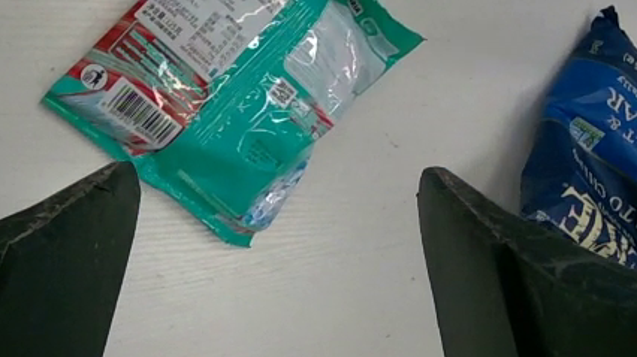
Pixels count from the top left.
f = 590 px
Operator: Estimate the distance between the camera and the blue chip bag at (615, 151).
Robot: 0.385 m
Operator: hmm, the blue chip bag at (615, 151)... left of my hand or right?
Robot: right
